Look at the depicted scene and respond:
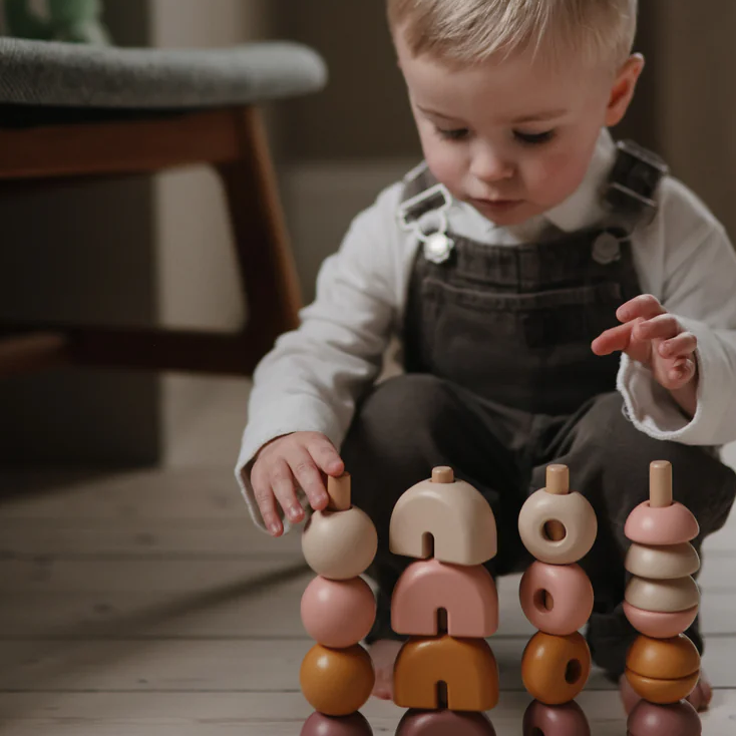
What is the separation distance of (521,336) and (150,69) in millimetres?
342

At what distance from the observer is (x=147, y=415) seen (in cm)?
139

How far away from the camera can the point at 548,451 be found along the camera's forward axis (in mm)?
802

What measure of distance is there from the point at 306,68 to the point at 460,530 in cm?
64

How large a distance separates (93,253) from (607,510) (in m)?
0.80

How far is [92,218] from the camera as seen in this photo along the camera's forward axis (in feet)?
4.51

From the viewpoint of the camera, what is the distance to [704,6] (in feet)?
7.42

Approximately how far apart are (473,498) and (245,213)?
57 cm

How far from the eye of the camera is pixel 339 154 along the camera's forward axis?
2323 millimetres

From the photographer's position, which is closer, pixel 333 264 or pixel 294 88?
pixel 333 264

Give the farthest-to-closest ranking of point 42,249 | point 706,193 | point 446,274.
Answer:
point 706,193
point 42,249
point 446,274

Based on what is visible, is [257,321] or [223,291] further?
[223,291]

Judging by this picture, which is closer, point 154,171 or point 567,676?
point 567,676

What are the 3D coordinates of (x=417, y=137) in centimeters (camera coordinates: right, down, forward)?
(9, -41, 226)

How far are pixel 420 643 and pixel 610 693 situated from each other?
20 centimetres

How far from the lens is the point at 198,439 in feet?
4.92

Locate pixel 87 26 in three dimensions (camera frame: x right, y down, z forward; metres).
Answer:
(-0.25, -0.31, 1.15)

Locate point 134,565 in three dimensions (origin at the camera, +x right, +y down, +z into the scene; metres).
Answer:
(-0.19, 0.16, 1.05)

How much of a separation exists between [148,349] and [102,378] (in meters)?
0.27

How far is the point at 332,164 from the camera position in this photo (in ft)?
7.50

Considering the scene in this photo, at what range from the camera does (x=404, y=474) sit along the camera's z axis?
0.77 m

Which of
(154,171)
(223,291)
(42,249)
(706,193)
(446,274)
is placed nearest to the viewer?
(446,274)

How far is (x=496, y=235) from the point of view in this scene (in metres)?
0.81
